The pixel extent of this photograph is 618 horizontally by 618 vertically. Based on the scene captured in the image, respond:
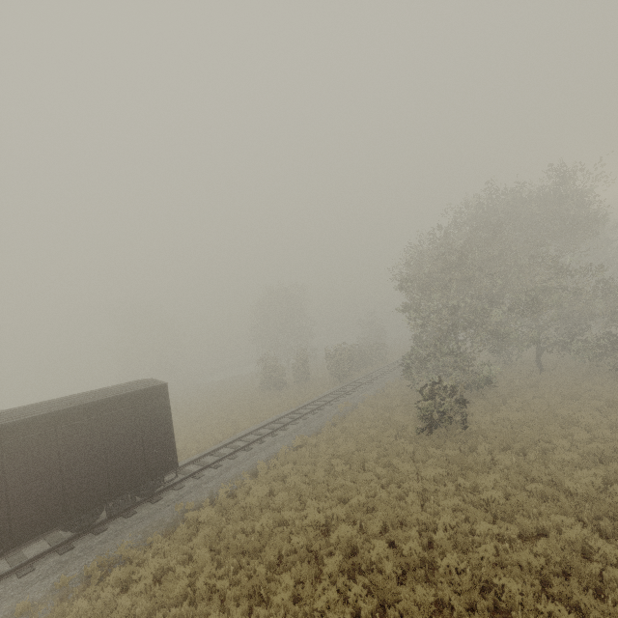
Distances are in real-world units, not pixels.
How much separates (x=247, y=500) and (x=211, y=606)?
4104 millimetres

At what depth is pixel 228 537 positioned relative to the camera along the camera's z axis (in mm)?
10617

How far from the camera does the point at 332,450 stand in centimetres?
1603

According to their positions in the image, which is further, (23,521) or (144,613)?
(23,521)

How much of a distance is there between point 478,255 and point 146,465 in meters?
22.0

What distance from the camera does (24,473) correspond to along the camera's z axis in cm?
966

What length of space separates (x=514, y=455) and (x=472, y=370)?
25.6 feet

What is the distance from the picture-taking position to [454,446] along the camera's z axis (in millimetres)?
14367

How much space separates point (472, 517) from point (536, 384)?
15.5 meters

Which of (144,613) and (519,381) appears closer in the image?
(144,613)

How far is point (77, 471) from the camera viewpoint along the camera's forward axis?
10703 millimetres

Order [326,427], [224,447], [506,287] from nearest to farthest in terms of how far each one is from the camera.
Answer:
[224,447] < [326,427] < [506,287]

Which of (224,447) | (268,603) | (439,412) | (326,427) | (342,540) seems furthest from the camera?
(326,427)

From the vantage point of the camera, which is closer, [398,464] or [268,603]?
[268,603]

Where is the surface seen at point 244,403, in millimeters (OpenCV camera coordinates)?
(-6400, 9383, 30797)

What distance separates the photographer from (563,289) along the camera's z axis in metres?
19.1

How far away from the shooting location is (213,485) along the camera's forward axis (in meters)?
14.0

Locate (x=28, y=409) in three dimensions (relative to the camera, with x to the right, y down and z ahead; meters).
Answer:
(-9.62, 3.46, 10.59)

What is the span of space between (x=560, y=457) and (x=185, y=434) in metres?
22.1

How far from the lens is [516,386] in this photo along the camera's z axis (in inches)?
853

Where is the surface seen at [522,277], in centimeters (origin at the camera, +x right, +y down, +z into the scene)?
(1395, -205, 2016)

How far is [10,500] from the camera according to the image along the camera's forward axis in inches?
367
